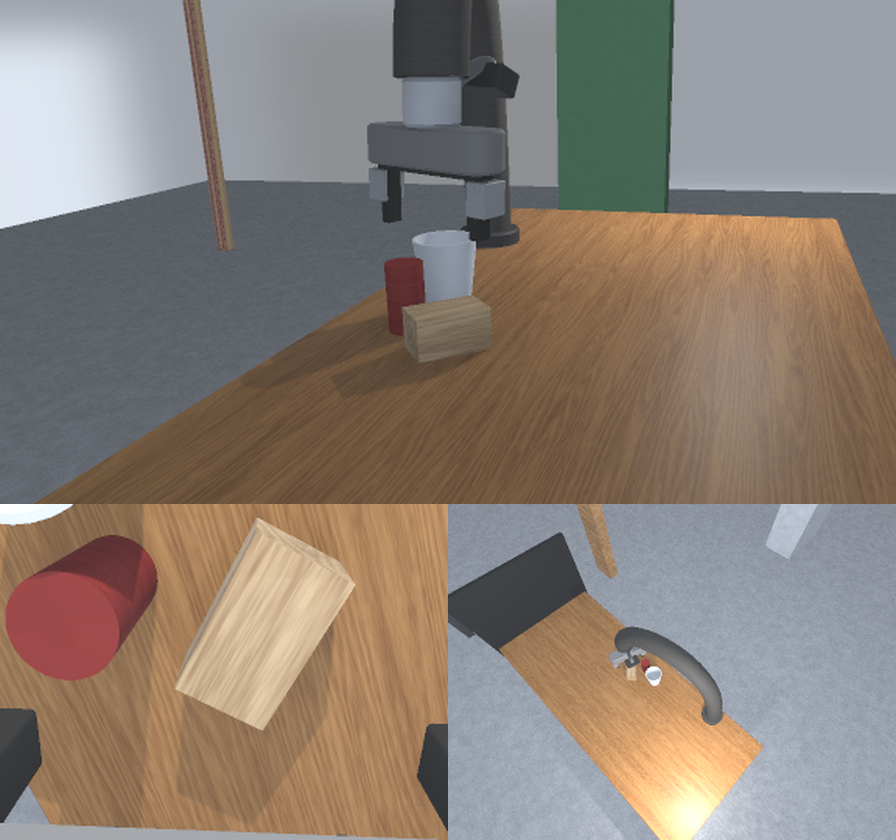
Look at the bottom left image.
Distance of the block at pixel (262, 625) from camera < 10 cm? no
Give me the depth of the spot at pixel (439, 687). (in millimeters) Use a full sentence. The estimated depth of the spot at pixel (439, 687) from the camera is 246 mm.
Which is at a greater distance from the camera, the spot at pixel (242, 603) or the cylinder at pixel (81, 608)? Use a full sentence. Comparing how far the spot at pixel (242, 603) and the cylinder at pixel (81, 608) are from the camera, the farther is the spot at pixel (242, 603).
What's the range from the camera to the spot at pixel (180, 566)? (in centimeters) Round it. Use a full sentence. The depth of the spot at pixel (180, 566) is 23 cm.
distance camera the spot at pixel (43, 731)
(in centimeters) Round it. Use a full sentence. The depth of the spot at pixel (43, 731) is 27 cm.
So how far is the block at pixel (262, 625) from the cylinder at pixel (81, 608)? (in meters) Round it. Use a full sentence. The distance separating the block at pixel (262, 625) and the cylinder at pixel (81, 608) is roughly 0.07 m.
